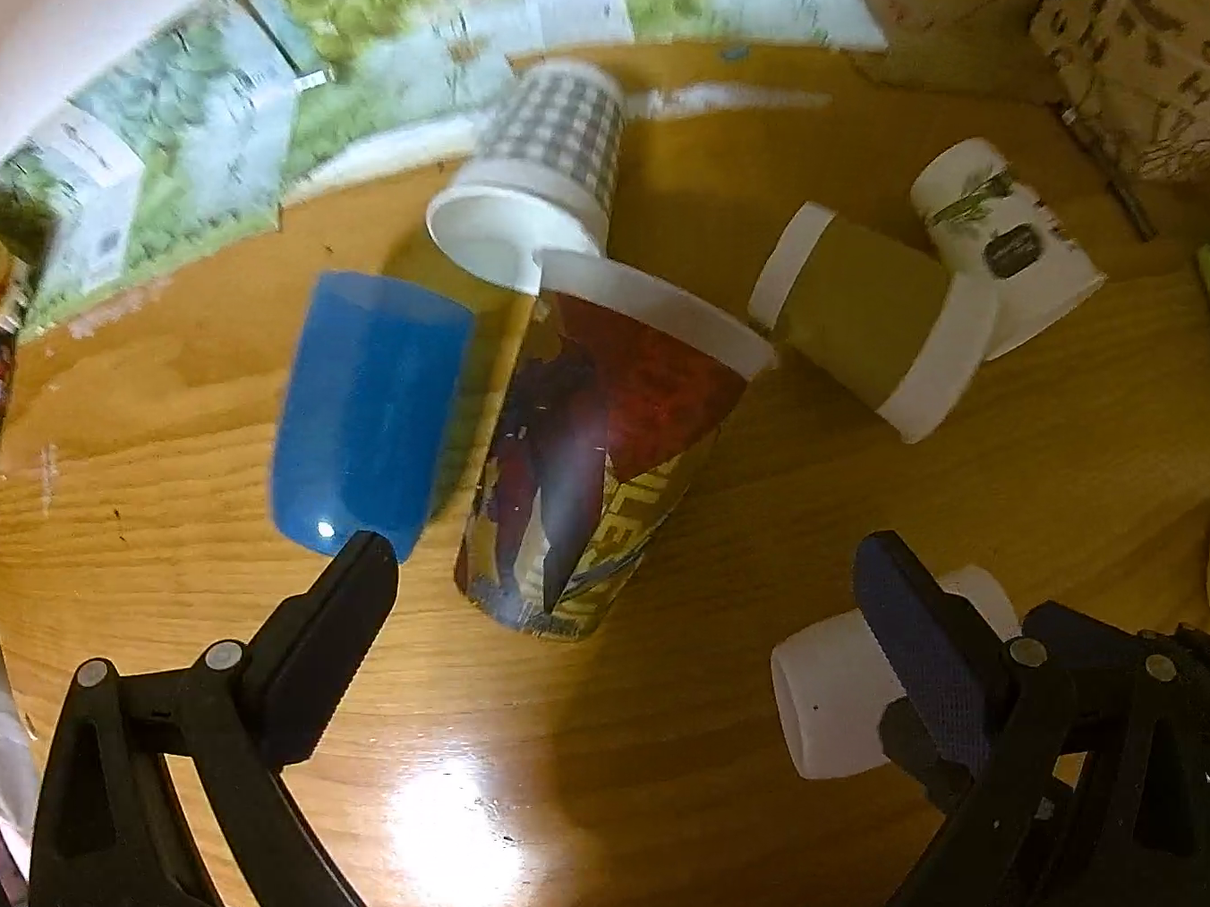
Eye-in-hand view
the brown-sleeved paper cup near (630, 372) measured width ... 6 centimetres.
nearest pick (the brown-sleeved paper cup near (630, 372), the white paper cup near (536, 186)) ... The brown-sleeved paper cup.
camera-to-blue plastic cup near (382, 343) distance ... 18 centimetres.
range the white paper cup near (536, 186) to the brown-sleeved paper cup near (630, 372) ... 8 centimetres.
